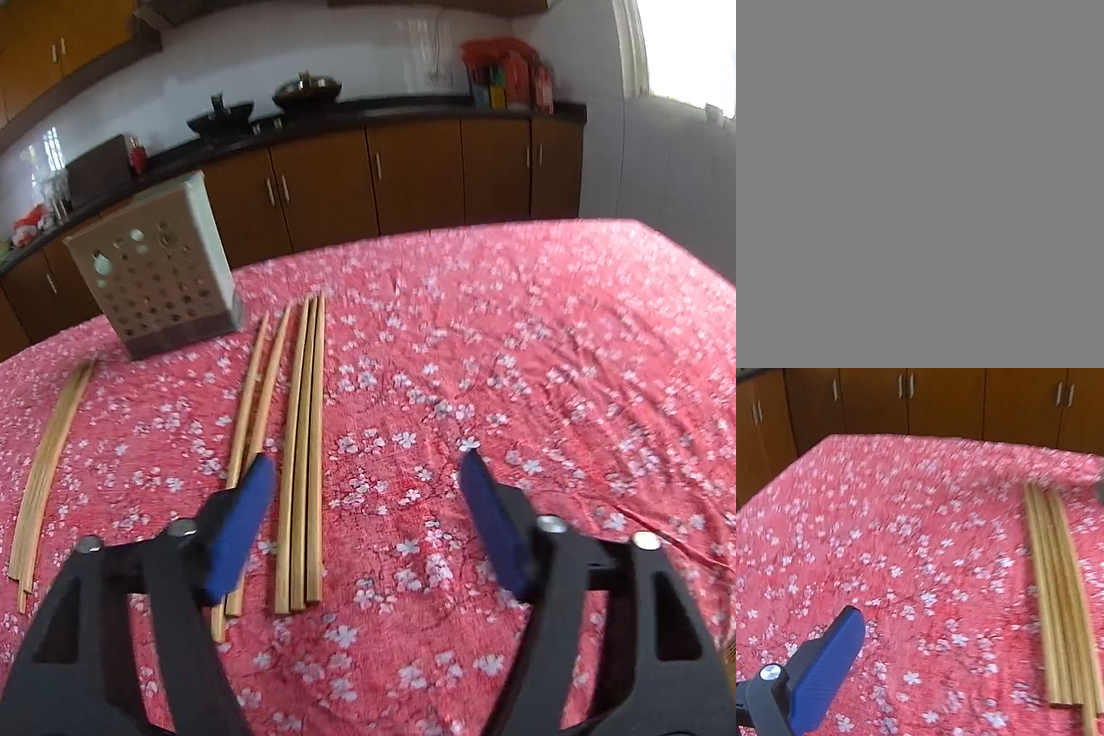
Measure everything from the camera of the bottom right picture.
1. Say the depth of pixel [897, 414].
143.6 centimetres
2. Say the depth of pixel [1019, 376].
115.2 centimetres
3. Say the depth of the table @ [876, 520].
31.1 centimetres
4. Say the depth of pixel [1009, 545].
26.7 centimetres
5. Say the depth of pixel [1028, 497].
31.8 centimetres
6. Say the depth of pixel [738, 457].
128.6 centimetres
